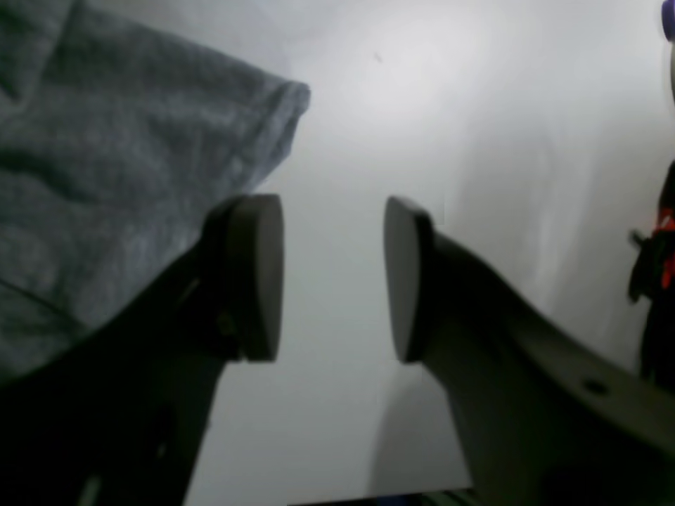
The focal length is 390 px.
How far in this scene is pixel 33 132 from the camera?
13.5cm

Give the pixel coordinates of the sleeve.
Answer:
(58, 176)

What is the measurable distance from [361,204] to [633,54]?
48.6 cm

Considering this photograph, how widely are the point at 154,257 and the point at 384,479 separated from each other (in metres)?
0.22

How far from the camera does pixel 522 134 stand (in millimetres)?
347

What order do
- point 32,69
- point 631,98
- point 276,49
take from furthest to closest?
1. point 631,98
2. point 276,49
3. point 32,69

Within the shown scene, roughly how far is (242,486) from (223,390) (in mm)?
57

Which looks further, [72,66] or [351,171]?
[351,171]

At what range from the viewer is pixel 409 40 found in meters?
0.26

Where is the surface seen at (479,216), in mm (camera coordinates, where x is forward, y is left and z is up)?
(315, -115, 29)

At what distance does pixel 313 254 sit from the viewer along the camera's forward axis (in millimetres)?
224

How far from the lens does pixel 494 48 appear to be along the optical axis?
0.32 m

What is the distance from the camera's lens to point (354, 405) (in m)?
0.25

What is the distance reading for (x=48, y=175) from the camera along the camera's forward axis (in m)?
0.14

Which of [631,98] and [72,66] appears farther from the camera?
[631,98]

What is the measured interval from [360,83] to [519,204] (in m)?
0.20

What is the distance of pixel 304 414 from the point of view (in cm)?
22.8

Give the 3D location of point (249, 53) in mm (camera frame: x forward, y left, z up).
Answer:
(193, 44, 100)
